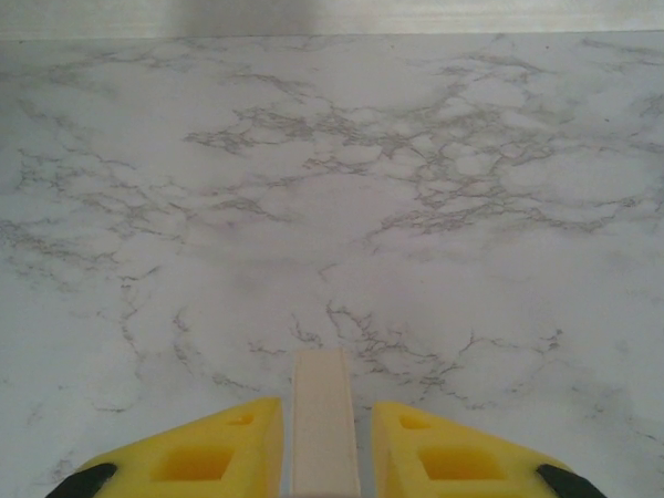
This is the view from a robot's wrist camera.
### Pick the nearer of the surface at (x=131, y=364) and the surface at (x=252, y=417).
surface at (x=252, y=417)

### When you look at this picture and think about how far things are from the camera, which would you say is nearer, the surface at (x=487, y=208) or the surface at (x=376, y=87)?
surface at (x=487, y=208)

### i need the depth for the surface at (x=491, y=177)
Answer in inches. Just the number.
13.7

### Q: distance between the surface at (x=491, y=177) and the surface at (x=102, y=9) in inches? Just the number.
17.5

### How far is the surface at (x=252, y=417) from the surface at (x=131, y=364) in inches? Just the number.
8.9

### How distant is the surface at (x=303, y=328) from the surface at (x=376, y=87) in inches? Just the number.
10.1

